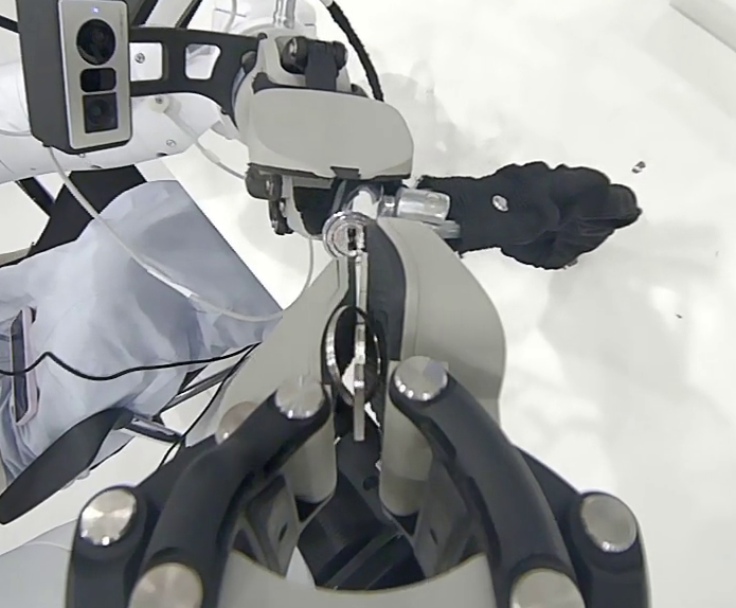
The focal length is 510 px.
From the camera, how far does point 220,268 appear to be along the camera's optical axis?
62.5cm

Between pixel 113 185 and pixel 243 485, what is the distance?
91.9 centimetres

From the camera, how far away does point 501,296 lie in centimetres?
39.7

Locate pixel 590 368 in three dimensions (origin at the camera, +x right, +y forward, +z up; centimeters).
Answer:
(16.2, 36.8, -4.7)

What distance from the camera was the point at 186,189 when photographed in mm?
557

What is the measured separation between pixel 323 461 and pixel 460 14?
42.1 cm

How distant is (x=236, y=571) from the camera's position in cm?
6.6

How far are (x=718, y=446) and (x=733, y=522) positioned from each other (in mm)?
51

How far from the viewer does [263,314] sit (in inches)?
26.64

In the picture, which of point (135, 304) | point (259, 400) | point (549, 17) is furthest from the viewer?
point (135, 304)

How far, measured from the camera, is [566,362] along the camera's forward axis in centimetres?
37.6

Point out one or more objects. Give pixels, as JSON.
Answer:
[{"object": "key", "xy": [357, 353]}, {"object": "round keyhole", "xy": [348, 234]}]

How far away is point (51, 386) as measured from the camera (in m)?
0.657

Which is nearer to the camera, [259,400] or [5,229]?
[259,400]

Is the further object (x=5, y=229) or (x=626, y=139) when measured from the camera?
(x=5, y=229)

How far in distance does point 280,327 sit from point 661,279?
32.6 cm

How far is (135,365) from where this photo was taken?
65.5 cm

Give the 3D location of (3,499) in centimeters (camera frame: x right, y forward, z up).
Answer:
(-50.9, 71.4, -27.3)
